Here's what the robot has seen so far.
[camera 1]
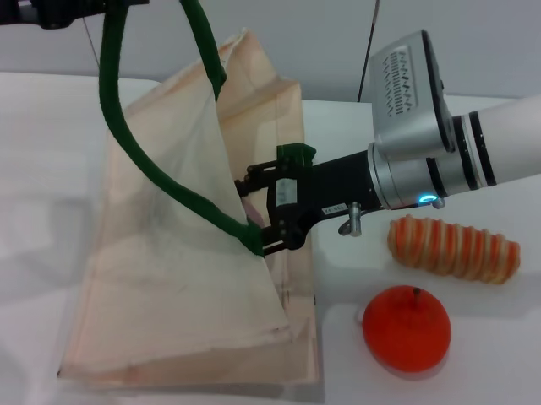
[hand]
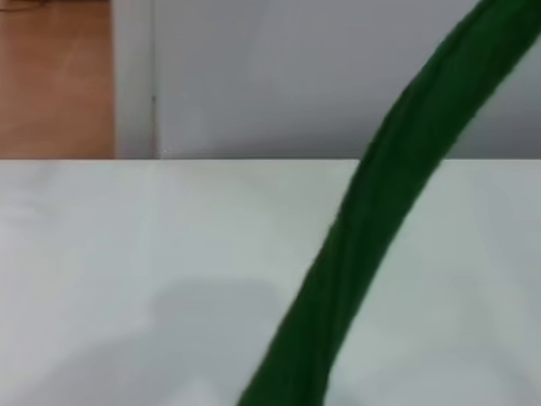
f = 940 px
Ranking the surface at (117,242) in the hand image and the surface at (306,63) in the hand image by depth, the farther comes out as the surface at (306,63) in the hand image.
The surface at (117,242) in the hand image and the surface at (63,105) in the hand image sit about 215.1cm from each other.
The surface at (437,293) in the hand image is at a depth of 50.5cm.
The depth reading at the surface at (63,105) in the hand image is 262.8cm.
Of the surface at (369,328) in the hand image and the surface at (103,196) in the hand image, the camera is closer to the surface at (369,328) in the hand image.
